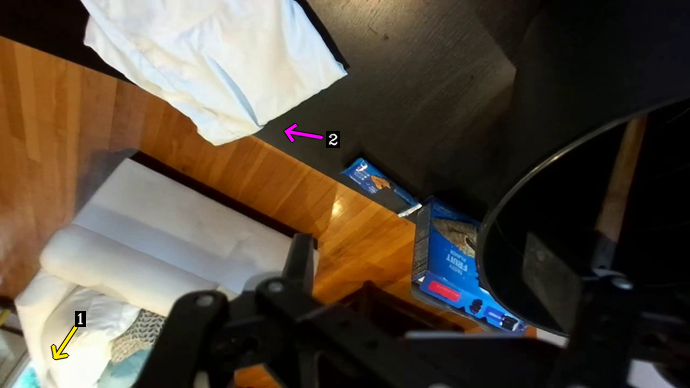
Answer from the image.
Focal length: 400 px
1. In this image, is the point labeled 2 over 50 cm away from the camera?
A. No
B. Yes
B. Yes
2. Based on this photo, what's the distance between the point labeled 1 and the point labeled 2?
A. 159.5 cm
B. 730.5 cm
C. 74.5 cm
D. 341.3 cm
A. 159.5 cm
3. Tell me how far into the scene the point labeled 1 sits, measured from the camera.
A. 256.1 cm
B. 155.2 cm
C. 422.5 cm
B. 155.2 cm
